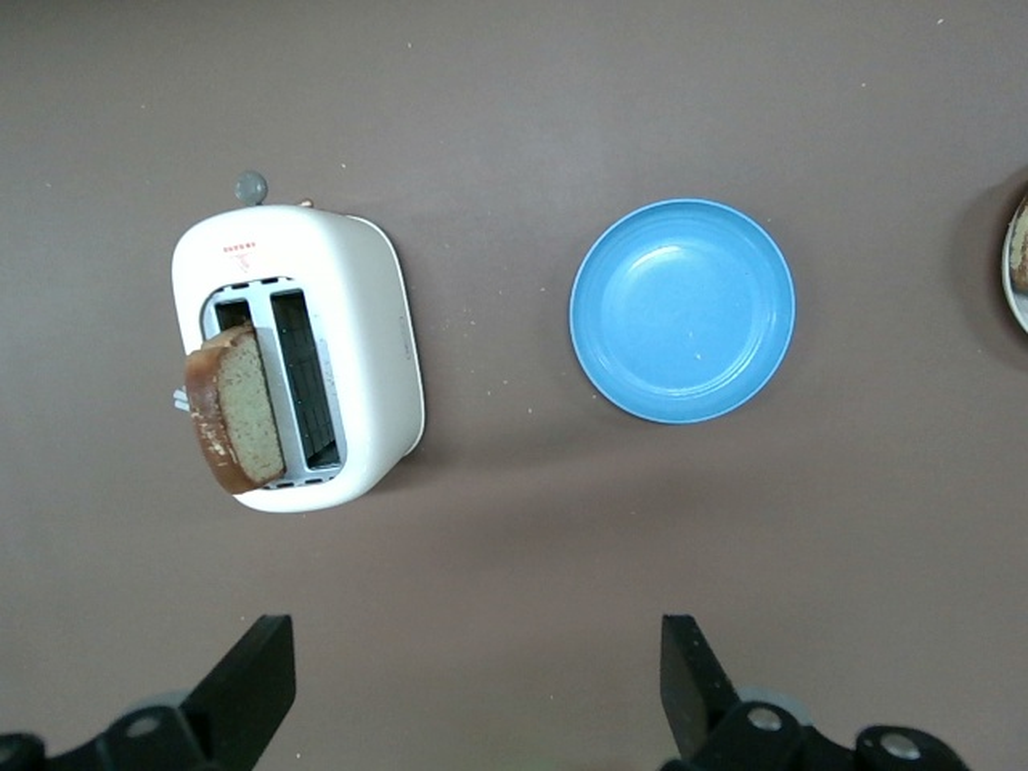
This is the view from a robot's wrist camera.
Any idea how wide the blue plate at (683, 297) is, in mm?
roughly 198 millimetres

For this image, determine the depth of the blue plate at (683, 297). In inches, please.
roughly 22.4 inches

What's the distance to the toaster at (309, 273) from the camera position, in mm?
roughly 429 millimetres

